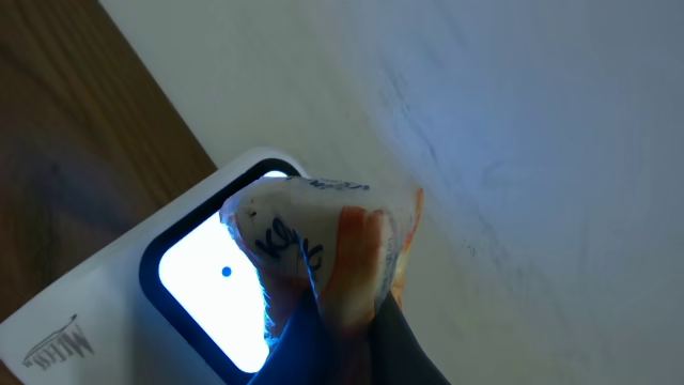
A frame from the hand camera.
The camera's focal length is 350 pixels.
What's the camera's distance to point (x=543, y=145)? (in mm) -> The estimated depth of point (x=543, y=145) from the camera is 178 mm.
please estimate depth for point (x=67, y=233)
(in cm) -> From the lens, point (x=67, y=233) is about 16.5 cm away.
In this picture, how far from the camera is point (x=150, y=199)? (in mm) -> The z-distance from the camera to point (x=150, y=199) is 206 mm.
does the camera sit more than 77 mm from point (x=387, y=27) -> Yes
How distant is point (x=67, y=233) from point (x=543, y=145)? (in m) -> From point (x=543, y=145) to point (x=67, y=233) it is 0.240 m.
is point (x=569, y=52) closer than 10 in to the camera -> Yes
